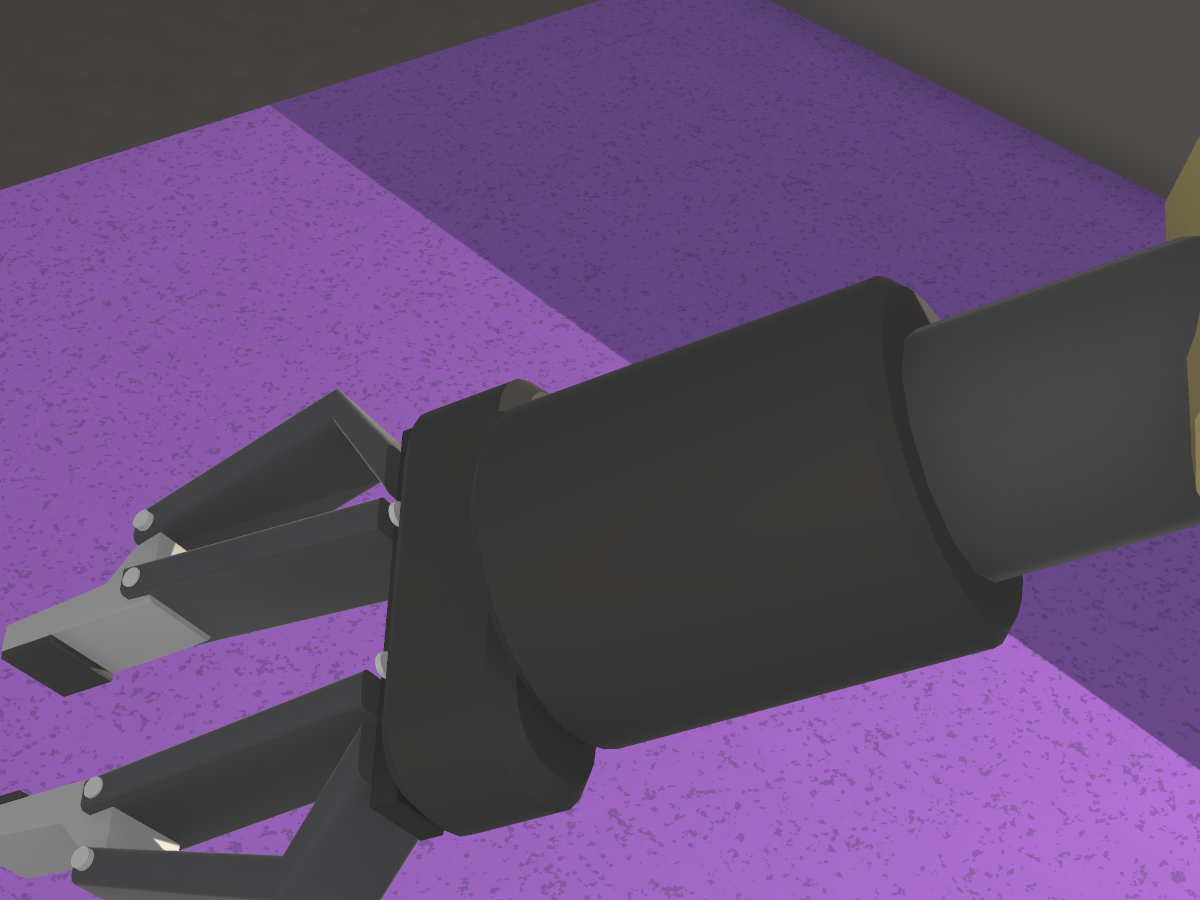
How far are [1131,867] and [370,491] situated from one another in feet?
1.390

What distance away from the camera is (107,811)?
0.386 meters

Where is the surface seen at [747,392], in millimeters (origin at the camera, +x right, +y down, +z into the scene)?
(24, -10, 322)

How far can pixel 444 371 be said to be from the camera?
1104 mm

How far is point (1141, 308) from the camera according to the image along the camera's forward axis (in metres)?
0.303

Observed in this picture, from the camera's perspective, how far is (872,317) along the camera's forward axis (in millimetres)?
321

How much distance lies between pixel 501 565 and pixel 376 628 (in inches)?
23.84

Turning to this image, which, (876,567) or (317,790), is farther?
(317,790)

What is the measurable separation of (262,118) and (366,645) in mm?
542

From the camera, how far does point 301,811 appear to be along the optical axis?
838 millimetres

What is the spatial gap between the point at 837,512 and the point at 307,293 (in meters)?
0.887

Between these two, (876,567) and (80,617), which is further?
(80,617)

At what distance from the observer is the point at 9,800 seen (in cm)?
40.3

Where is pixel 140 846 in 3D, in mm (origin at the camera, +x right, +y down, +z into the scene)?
(-92, 79, 389)

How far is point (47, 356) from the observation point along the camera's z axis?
110.7cm

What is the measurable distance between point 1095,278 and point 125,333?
88.8 centimetres

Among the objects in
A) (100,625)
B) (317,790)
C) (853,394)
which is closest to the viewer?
(853,394)

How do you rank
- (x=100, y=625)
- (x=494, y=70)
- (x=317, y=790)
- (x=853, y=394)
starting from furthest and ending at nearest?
(x=494, y=70) > (x=100, y=625) > (x=317, y=790) > (x=853, y=394)

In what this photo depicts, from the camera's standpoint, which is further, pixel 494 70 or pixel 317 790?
pixel 494 70

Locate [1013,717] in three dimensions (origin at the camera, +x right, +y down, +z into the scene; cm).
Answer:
(19.0, 12.3, 89.3)

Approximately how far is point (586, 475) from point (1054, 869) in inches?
21.83

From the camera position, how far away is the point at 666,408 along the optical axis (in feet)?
1.083

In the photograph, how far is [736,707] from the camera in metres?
0.342
